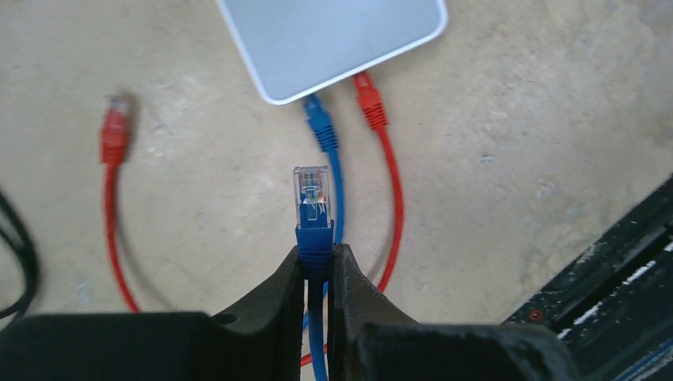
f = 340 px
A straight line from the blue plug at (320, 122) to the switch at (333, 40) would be 43 millimeters long.
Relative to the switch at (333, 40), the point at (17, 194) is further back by 51 millimeters.
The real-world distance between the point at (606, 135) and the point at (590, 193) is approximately 37 millimeters.
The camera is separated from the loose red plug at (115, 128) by 198 millimeters.
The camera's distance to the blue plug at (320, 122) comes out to 192 millimeters.
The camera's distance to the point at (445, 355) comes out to 33 millimeters.
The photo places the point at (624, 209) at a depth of 220 millimeters.
